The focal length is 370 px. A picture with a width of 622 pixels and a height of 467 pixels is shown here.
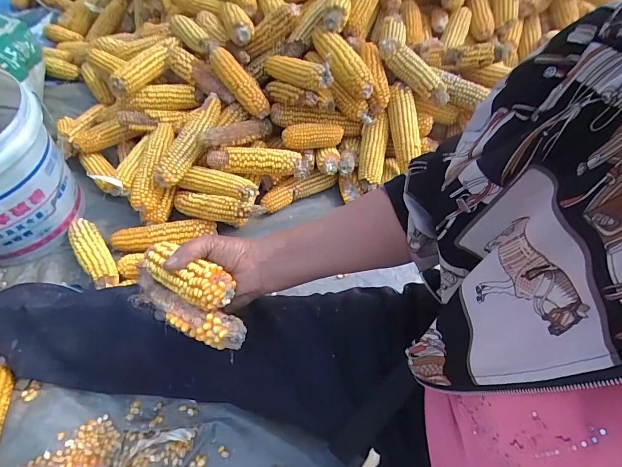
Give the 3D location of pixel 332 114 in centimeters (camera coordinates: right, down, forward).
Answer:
(4.3, -23.2, 73.3)

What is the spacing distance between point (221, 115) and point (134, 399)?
50.5 cm

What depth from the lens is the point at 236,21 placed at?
0.57 m

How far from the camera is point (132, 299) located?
413mm

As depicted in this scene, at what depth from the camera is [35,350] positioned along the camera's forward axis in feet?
1.74

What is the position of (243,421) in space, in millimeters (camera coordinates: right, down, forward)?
(-98, 273, 544)

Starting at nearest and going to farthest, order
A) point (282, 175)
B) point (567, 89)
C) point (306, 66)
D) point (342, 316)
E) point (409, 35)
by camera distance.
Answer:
point (567, 89) → point (342, 316) → point (306, 66) → point (282, 175) → point (409, 35)

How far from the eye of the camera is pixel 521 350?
253 mm

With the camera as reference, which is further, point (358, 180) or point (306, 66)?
point (358, 180)

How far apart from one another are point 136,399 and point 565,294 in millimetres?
573

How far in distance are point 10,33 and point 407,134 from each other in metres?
0.80

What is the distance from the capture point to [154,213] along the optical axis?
0.70 meters

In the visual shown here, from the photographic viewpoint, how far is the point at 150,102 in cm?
70.1

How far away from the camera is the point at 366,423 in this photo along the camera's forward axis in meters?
0.44

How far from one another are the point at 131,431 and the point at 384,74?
0.75 meters

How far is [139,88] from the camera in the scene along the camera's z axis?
0.67 m

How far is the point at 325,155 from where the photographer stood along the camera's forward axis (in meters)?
0.73

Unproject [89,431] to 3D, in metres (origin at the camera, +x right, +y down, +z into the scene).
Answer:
(-0.315, 0.282, 0.533)

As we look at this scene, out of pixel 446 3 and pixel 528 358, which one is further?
pixel 446 3

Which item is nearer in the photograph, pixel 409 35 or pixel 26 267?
pixel 26 267

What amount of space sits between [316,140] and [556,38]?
1.674 feet

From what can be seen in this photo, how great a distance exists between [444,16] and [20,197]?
89.9 centimetres

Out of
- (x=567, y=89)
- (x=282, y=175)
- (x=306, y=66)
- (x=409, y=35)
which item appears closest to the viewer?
(x=567, y=89)
